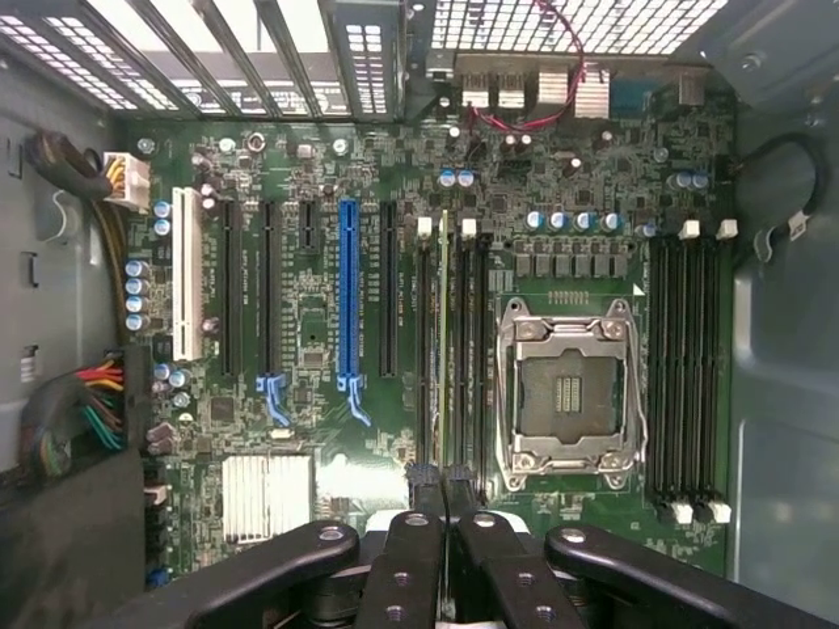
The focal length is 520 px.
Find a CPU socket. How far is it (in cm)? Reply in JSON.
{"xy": [566, 402], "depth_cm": 27.4}
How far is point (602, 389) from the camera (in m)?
0.275
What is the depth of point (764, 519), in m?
0.257
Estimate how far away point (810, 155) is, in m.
0.221
